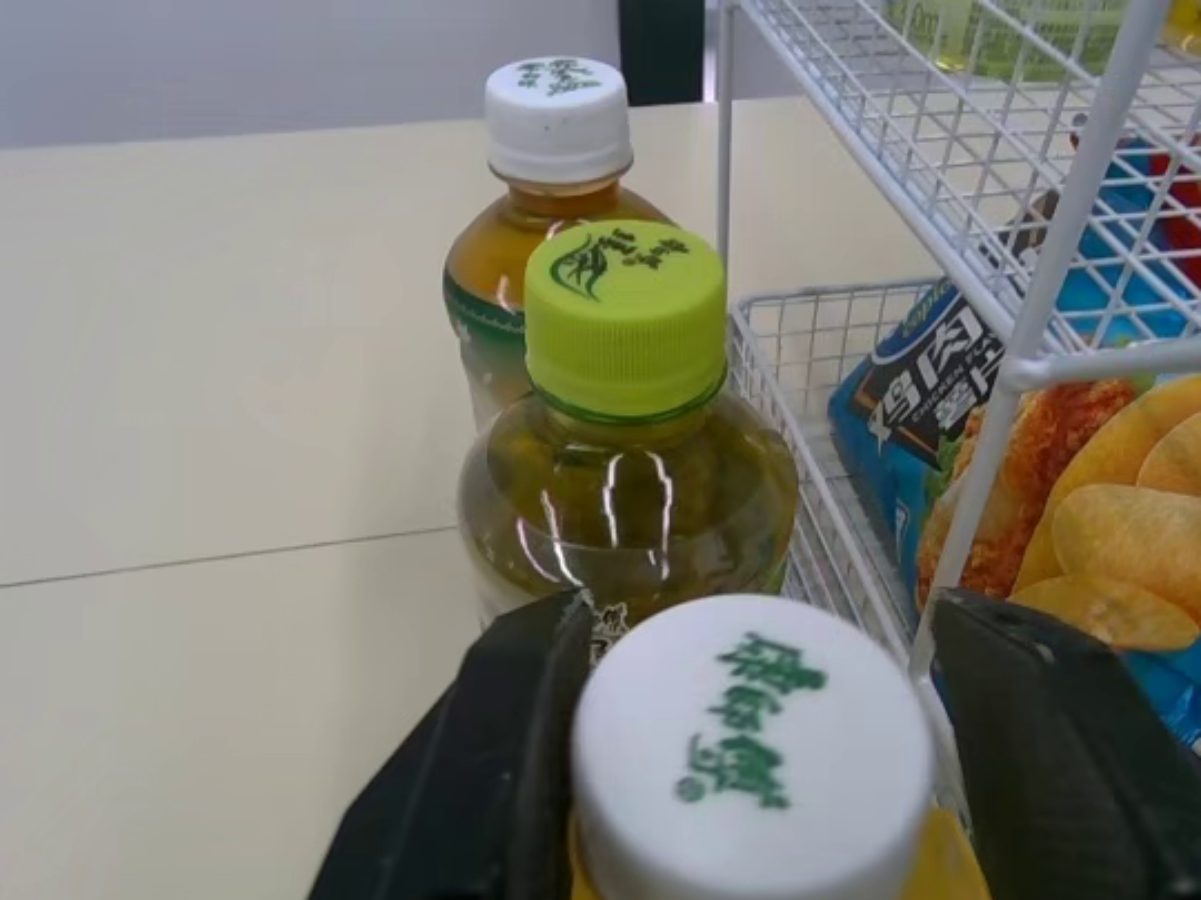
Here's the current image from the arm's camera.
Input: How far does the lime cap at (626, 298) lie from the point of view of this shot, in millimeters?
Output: Approximately 121 mm.
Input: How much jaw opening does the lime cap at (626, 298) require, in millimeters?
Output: Approximately 29 mm.
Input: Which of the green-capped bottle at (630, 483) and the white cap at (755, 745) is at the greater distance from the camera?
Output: The green-capped bottle.
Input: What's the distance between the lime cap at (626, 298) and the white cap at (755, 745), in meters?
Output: Approximately 0.072 m.
